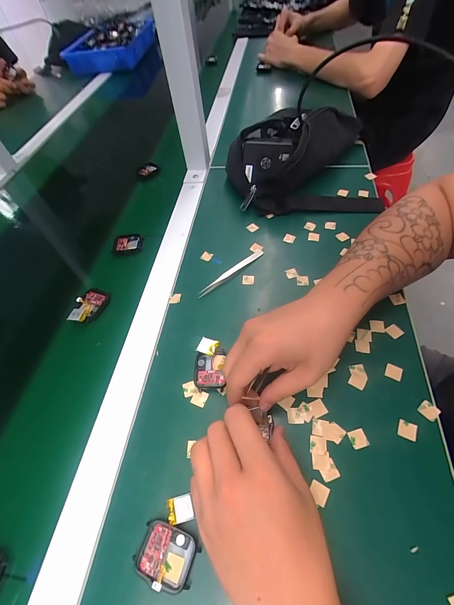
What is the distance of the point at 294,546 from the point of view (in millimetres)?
175

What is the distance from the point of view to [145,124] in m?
1.251

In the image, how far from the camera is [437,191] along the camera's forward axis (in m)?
0.332

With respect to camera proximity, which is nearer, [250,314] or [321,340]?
[321,340]

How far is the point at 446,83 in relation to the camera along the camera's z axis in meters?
0.820

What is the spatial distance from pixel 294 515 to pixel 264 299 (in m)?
0.236

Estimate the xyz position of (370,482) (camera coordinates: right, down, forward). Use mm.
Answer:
(127, 158, 249)

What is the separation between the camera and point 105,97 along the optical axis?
112.4cm

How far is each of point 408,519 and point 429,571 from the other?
32 millimetres

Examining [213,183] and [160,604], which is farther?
[213,183]

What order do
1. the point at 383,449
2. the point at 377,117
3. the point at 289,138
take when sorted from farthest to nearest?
1. the point at 377,117
2. the point at 289,138
3. the point at 383,449

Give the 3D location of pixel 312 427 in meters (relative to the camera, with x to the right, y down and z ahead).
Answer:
(0.084, 0.122, 0.275)

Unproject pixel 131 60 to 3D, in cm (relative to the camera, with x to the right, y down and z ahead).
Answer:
(-35.2, -89.1, 103.8)

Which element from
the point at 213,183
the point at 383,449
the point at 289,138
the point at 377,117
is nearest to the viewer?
the point at 383,449

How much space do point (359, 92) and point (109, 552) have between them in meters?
0.948

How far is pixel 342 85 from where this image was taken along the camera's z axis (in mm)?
718

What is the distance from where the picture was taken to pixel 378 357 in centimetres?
31.2

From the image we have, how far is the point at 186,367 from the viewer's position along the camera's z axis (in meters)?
0.318

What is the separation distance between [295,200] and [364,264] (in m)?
0.218

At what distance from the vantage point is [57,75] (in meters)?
1.123

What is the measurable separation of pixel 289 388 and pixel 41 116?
1.372 meters

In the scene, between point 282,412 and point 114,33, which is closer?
point 282,412

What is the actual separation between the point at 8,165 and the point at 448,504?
3.014 ft
